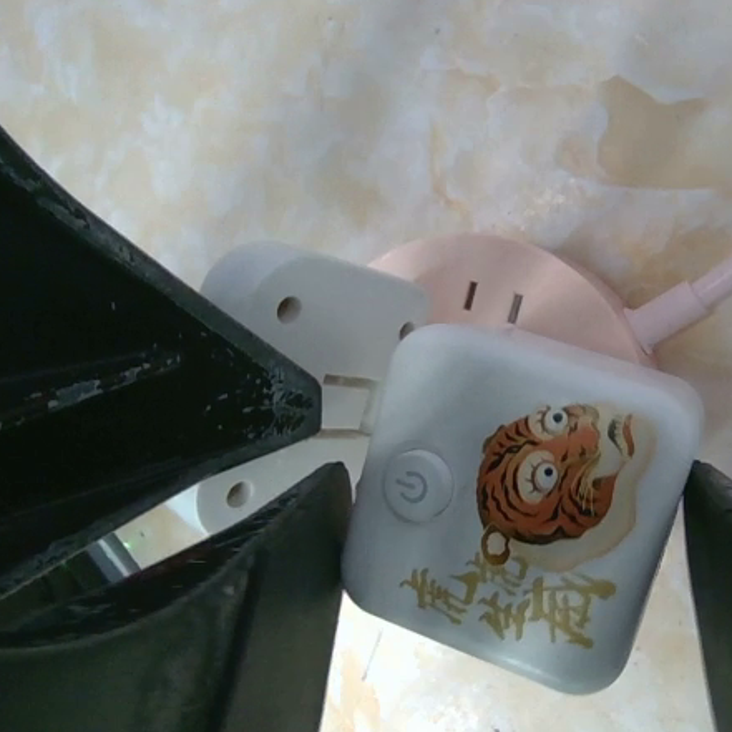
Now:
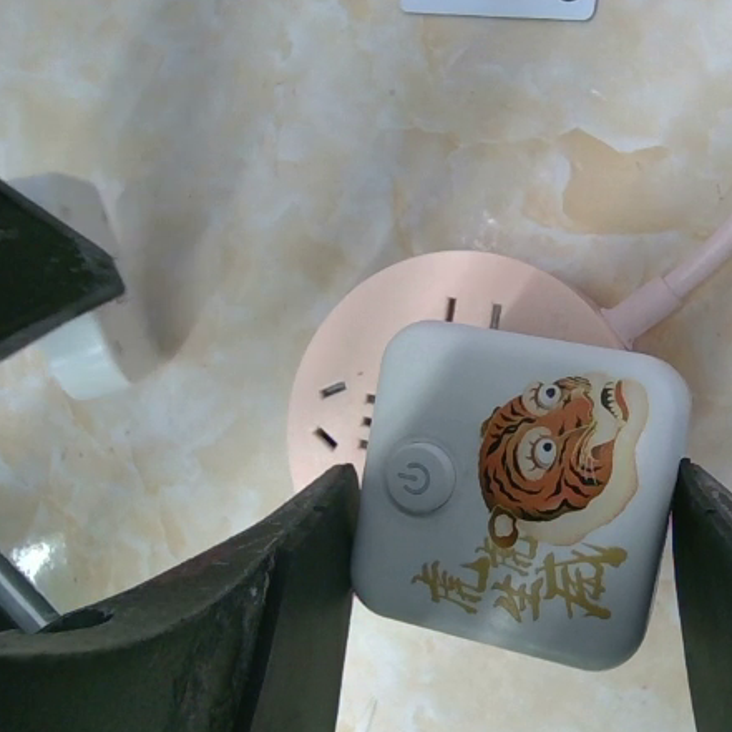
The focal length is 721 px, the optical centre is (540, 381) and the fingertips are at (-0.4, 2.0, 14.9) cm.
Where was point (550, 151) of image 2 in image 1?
[588, 99]
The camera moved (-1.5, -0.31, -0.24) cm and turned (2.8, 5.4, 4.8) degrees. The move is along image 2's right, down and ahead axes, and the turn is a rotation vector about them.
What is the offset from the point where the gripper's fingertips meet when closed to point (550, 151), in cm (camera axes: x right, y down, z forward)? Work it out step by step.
Same point in image 1: (588, 99)
Lens distortion: small
With the camera's turn undone = (588, 99) rotated by (-2.8, -5.4, -4.8) degrees = (498, 139)
Shift in x = 498 − 550 = -52 px
Pixels from centre = 498 − 540 = -42 px
Depth = (focal length × move right − pixels from centre × move ahead) ÷ shift = (721 × (-1.5) − (-42) × (-0.24)) ÷ (-52) = (-1081.5 − 10.08) ÷ (-52) = -1091.58 ÷ (-52) = 21.0 cm
Right of the camera = (x − centre x) × depth ÷ focal length = (550 − 540) × 21.0 ÷ 721 = 0.3 cm
Down from the camera = (y − centre y) × depth ÷ focal length = (151 − 381) × 21.0 ÷ 721 = -6.7 cm
Offset = (right, down, depth) − fingertips = (0.3, -6.7, 21.0) − (-0.4, 2.0, 14.9) = (0.7, -8.7, 6.1) cm
Between the fingers? no
